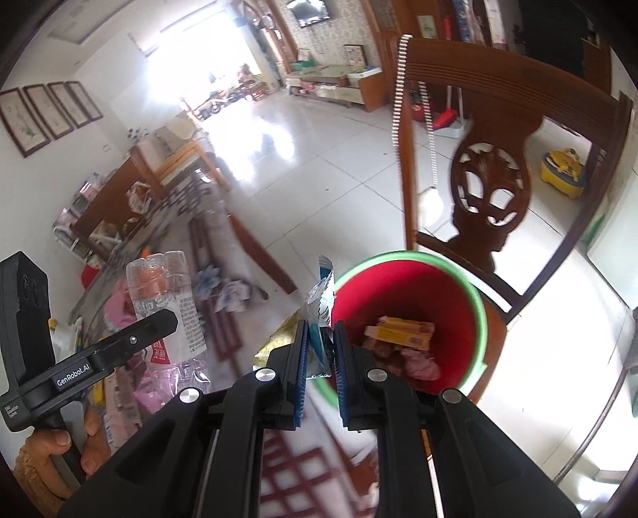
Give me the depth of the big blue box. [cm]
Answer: I don't see a big blue box.
Can you estimate how far the surface at (355, 131) is from the red green-rimmed bin at (474, 310) (cm)?
Answer: 207 centimetres
What distance separates the blue-white foil wrapper from the camera (cm)?
Answer: 12 centimetres
